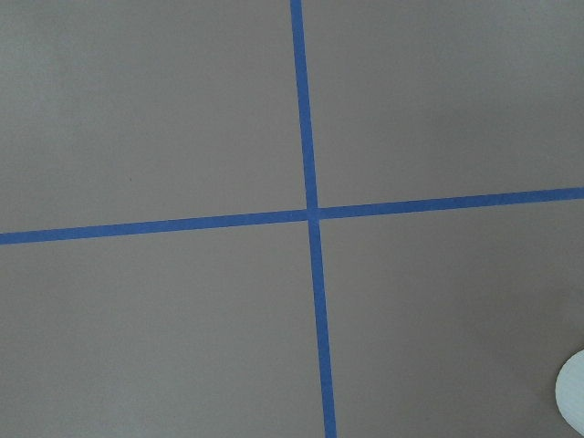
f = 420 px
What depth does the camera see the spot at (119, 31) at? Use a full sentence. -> The image puts the spot at (119, 31) at a depth of 37.6 cm.
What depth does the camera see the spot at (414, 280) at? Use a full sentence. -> The camera sees the spot at (414, 280) at a depth of 36.4 cm.
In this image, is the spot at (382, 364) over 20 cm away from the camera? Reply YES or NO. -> YES
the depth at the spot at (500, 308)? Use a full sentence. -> The estimated depth of the spot at (500, 308) from the camera is 36.2 cm.
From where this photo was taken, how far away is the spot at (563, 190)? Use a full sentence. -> The camera is separated from the spot at (563, 190) by 36.5 cm.
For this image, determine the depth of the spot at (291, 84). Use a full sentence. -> The distance between the lens and the spot at (291, 84) is 37.2 cm.
